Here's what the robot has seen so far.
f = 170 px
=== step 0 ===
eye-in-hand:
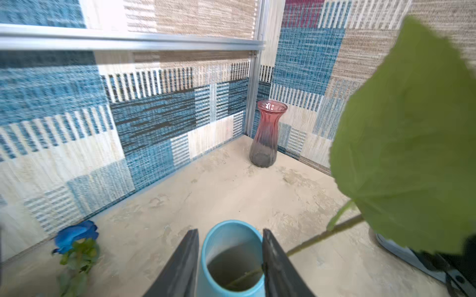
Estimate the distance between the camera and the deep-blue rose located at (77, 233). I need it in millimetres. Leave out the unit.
328
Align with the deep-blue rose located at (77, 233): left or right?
left
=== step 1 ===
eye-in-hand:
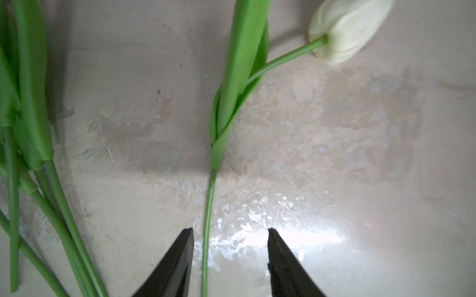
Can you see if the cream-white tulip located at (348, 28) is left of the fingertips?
nope
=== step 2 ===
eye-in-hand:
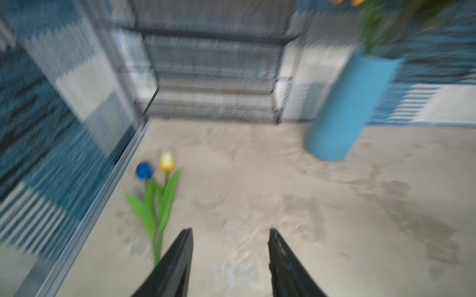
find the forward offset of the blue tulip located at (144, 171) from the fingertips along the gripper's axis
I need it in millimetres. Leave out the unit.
235
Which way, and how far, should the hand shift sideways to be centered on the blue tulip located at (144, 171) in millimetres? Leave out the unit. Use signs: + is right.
-177
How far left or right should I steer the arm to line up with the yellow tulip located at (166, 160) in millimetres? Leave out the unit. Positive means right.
-136
